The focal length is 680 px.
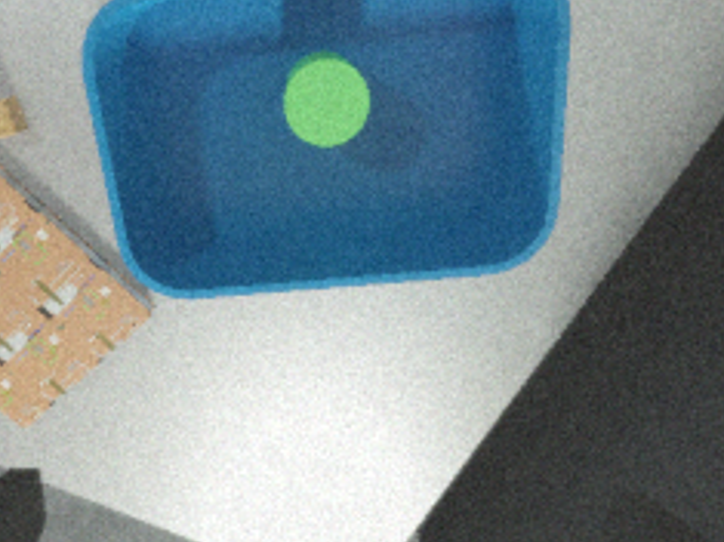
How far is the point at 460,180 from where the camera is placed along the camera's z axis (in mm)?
464

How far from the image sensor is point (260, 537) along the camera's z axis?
22.52 inches

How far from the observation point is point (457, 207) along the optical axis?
47.2 centimetres

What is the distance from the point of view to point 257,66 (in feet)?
1.388

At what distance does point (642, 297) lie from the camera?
612 millimetres

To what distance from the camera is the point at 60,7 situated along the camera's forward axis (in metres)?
0.400

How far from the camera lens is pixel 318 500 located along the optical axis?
56.2cm
